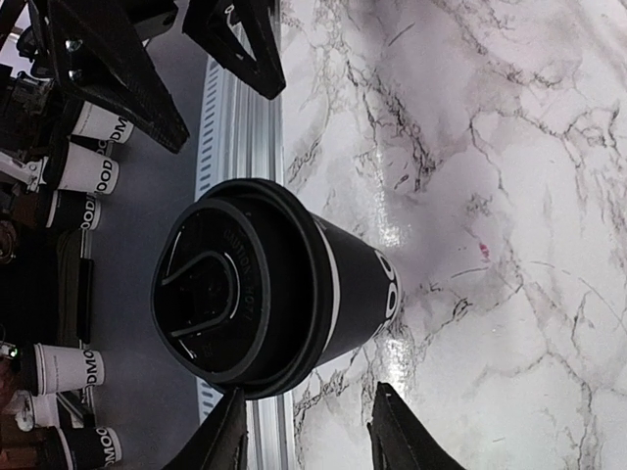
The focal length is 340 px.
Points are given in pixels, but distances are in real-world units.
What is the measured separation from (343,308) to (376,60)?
20.3cm

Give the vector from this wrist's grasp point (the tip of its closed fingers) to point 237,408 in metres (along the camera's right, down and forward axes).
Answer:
(-0.020, -0.003, -0.010)

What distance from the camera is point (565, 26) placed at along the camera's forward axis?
0.490ft

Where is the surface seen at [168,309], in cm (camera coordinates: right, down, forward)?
(-5.9, 3.3, 13.4)

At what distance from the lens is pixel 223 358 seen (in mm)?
113

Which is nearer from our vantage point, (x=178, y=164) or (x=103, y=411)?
(x=178, y=164)

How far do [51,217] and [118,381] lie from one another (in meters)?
0.299

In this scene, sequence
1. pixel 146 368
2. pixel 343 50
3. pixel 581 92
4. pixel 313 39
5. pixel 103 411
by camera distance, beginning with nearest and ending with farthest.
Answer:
1. pixel 581 92
2. pixel 343 50
3. pixel 313 39
4. pixel 146 368
5. pixel 103 411

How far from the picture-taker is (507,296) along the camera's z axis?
0.534 feet

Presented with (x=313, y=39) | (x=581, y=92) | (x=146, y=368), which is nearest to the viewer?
(x=581, y=92)

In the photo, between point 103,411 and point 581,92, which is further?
point 103,411

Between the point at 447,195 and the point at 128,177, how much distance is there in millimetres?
473

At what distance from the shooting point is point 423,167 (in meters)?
0.205

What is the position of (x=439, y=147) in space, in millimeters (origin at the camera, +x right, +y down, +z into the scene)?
(85, -55, 200)

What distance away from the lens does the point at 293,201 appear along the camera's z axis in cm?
11.8

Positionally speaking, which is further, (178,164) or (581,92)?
(178,164)

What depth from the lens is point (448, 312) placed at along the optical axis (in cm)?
18.2

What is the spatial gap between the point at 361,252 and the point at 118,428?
1.716ft

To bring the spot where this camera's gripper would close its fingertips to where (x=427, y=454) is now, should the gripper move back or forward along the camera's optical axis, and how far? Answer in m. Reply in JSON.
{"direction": "back", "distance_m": 0.036}

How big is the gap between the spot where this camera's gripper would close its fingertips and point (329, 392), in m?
0.140

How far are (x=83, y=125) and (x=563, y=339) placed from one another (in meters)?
0.628

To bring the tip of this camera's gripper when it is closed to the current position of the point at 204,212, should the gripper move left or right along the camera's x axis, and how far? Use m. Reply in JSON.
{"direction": "left", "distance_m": 0.040}

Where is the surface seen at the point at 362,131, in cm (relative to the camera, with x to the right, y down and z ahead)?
(4.2, -7.4, 23.7)

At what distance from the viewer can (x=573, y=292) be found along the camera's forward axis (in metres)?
0.140

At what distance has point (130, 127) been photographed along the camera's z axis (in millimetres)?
512

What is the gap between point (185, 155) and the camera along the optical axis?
382 millimetres

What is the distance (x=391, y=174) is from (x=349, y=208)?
3.8 centimetres
